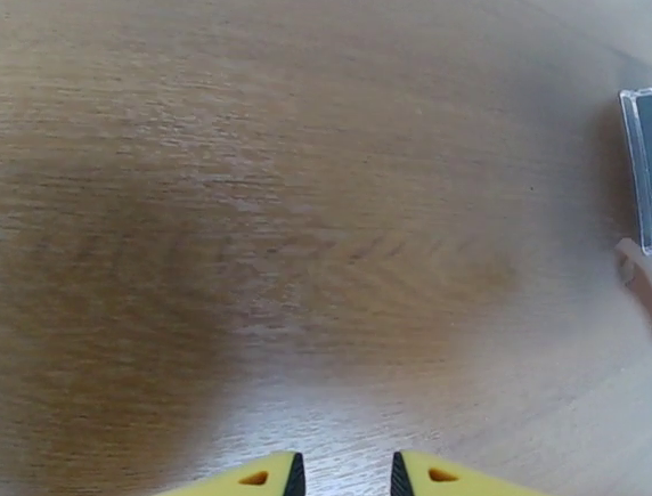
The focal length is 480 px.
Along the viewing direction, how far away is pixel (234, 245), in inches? That's 4.9 in.
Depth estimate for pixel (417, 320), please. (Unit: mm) Estimated at 151 mm.
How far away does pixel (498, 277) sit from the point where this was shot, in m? Depth: 0.171 m.
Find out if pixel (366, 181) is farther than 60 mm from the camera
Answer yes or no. Yes
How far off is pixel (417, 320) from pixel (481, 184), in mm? Approximately 58 mm.
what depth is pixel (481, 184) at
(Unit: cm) 17.1 cm from the camera.
